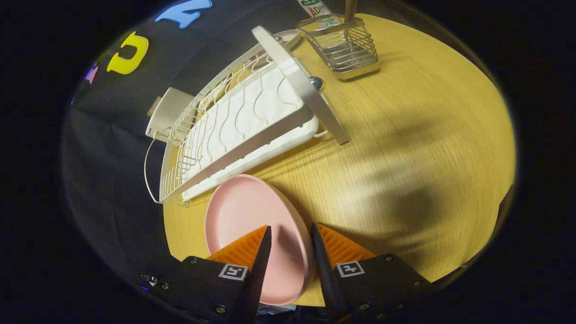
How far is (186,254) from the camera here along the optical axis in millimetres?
290

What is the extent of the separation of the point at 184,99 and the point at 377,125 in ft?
2.05

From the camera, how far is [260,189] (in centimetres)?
17.7

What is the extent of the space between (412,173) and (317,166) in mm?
95

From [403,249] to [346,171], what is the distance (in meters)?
0.10

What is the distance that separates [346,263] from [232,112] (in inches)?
12.97

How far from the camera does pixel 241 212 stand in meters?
0.19

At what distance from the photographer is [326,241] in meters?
0.10

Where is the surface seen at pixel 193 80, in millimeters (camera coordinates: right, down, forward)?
(-425, -424, 515)

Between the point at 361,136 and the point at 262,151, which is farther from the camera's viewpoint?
the point at 262,151

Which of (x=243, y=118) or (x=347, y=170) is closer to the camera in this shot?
(x=347, y=170)

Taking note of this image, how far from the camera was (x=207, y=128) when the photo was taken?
344 mm

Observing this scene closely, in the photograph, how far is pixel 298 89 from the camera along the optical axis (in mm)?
84

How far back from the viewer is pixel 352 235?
0.12 meters

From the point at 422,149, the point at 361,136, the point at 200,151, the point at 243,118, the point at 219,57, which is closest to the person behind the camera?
the point at 422,149

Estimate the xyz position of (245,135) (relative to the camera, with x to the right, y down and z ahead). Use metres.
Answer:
(-0.068, -0.049, 0.240)

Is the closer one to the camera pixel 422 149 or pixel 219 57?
pixel 422 149

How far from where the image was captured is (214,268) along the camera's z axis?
0.198ft

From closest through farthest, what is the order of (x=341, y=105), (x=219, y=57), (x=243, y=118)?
(x=341, y=105), (x=243, y=118), (x=219, y=57)

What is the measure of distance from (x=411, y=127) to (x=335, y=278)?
155mm

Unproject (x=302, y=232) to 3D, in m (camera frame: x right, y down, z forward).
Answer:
(0.011, 0.063, 0.110)

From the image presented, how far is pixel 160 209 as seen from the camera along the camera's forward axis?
693 mm

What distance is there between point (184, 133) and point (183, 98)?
0.665ft
